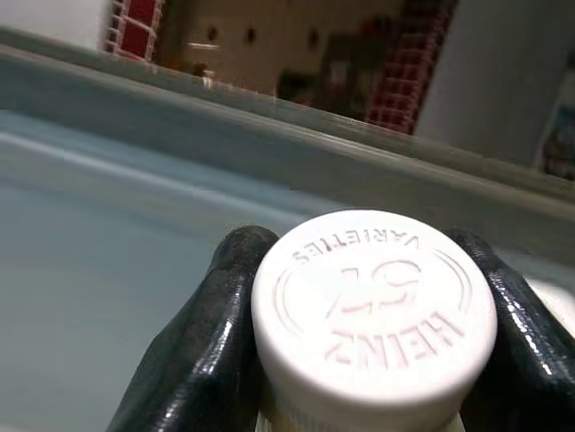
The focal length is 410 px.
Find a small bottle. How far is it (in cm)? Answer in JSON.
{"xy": [374, 311], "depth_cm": 6.2}
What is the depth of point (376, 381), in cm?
5.5
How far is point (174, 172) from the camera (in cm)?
20.6
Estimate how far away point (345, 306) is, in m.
0.062
